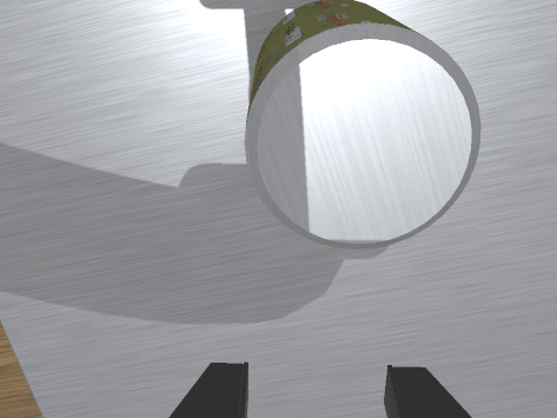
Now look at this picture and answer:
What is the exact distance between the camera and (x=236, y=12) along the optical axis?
0.910ft

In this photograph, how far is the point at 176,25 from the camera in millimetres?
279

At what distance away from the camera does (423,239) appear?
324mm

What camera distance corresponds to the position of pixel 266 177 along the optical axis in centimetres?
19.2

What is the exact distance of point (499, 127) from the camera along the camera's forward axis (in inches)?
11.81

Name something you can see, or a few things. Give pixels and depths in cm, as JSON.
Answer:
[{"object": "can", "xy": [358, 126], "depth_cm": 18.6}]

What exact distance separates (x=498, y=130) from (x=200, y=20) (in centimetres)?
15.3

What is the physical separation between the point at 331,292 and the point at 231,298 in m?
0.055

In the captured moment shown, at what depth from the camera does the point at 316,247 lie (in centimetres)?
32.5

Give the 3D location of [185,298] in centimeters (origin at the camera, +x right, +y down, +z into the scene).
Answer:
(-5.1, 4.9, 33.7)

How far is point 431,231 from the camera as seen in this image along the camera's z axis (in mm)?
322

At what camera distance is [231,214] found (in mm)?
317

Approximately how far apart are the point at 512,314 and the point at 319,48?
22.8cm

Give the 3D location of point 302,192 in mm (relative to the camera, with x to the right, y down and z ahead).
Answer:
(7, -5, 194)
